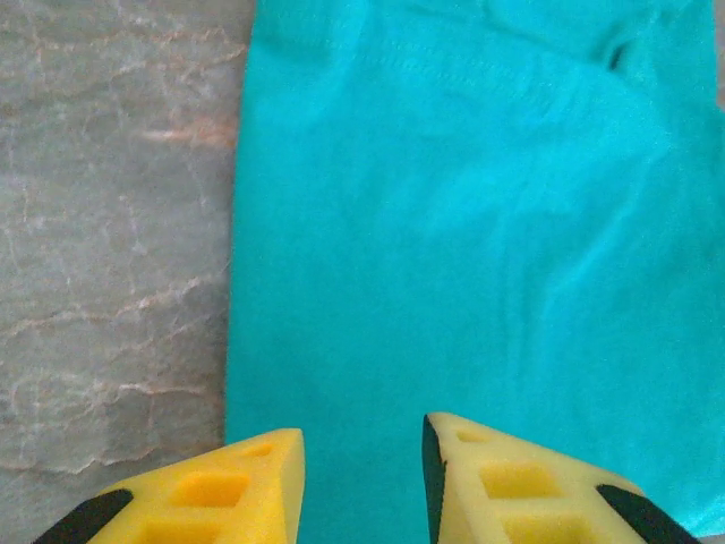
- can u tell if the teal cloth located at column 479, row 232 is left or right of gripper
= right
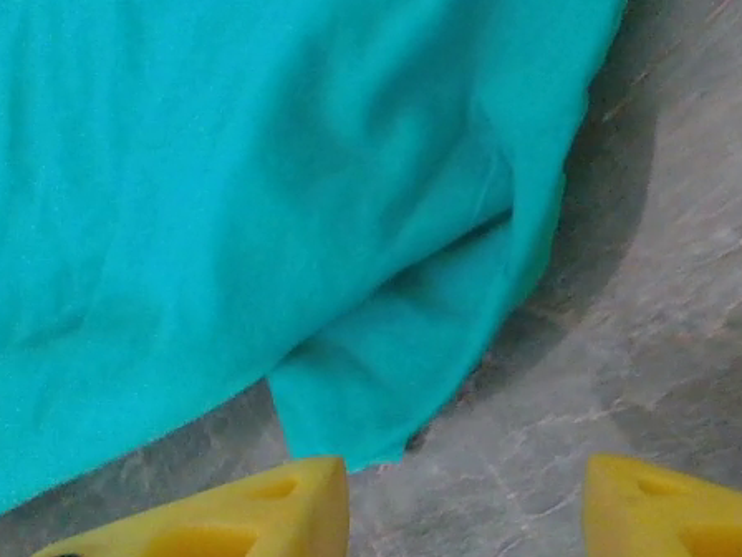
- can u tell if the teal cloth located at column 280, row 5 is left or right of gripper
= left
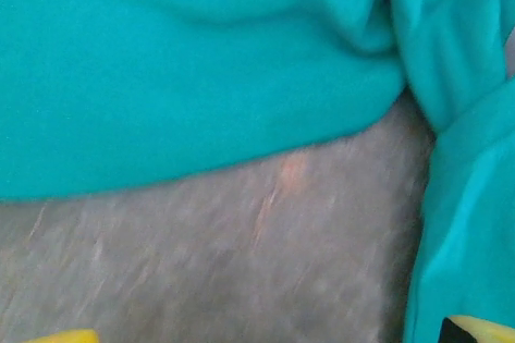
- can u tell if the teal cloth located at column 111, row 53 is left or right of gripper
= left
